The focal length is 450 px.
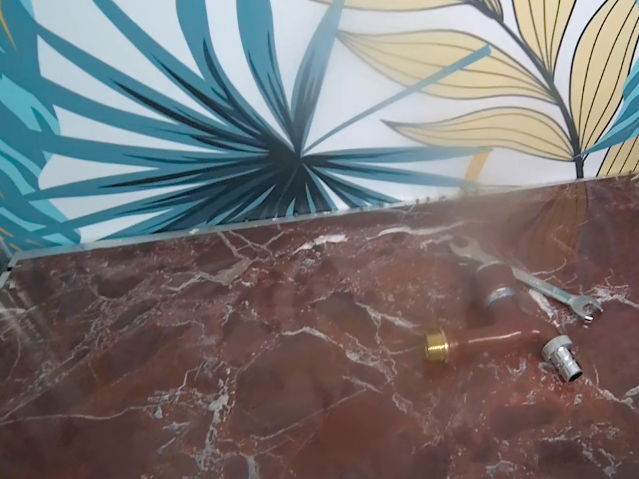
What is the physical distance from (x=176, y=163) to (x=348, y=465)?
0.327 meters

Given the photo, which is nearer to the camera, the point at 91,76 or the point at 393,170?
the point at 91,76

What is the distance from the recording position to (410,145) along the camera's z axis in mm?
496

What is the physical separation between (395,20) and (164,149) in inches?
9.92

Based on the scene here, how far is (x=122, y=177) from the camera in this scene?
1.627ft

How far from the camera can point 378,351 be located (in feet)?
1.170

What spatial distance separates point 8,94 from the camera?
447mm

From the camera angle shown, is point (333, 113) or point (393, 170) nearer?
point (333, 113)

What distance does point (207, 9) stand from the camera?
16.31 inches

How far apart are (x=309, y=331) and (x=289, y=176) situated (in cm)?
18.5

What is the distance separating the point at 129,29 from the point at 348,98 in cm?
19.2

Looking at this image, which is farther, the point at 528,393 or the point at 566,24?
the point at 566,24

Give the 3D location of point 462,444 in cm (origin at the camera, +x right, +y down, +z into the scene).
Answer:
(9.7, 13.0, 28.9)

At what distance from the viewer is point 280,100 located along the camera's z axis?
0.461 metres

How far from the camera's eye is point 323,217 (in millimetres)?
497

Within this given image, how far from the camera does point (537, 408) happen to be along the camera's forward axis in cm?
29.9

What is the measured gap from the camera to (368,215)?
491 millimetres

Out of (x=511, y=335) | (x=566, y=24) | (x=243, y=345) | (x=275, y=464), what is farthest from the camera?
(x=566, y=24)

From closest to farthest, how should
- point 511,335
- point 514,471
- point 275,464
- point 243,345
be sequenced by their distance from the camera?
point 514,471 < point 275,464 < point 511,335 < point 243,345

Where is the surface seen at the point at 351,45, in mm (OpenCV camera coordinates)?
(34, -173, 435)

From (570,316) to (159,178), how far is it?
415 mm

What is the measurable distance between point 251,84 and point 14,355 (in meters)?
0.283

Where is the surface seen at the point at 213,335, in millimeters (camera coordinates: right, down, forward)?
(-81, 74, 391)
